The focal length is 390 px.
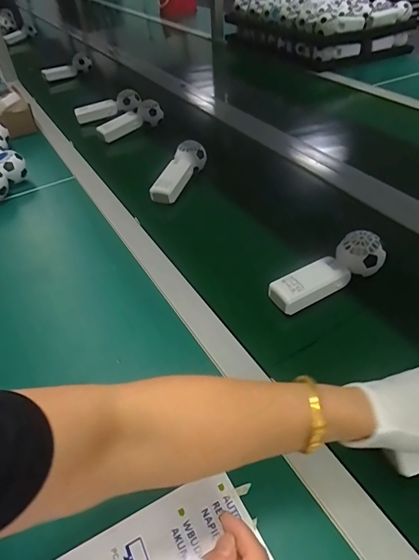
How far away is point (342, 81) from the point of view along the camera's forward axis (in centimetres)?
127.8

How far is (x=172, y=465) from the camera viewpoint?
0.27m

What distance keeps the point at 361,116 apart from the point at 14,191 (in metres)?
1.21

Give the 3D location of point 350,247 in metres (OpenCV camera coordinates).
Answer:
(0.191, -0.044, 0.523)

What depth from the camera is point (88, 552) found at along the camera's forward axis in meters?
0.32

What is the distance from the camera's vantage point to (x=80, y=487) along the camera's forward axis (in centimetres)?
24.5

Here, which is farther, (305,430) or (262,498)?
(262,498)

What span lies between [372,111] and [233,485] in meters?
1.41

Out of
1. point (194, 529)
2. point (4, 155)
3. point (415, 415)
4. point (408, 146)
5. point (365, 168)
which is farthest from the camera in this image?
point (365, 168)

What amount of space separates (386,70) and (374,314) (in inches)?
42.77

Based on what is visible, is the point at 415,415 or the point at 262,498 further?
the point at 262,498

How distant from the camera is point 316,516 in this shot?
0.34 metres

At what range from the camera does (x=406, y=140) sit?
131.9cm

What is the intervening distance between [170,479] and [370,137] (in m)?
1.48

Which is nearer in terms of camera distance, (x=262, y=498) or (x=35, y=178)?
(x=262, y=498)

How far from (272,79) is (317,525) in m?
1.60

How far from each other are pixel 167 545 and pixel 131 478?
0.11 meters

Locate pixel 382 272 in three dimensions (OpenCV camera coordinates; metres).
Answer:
(0.347, -0.016, 0.778)

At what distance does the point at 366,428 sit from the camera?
29.4 cm

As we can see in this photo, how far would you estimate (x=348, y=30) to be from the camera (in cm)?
121.8

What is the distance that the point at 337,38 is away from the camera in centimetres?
120.7

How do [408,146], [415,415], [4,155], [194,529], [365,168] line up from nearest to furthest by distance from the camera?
[415,415] < [194,529] < [4,155] < [408,146] < [365,168]

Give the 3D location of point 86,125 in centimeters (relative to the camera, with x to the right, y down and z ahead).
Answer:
(-32.5, -40.8, 102.2)
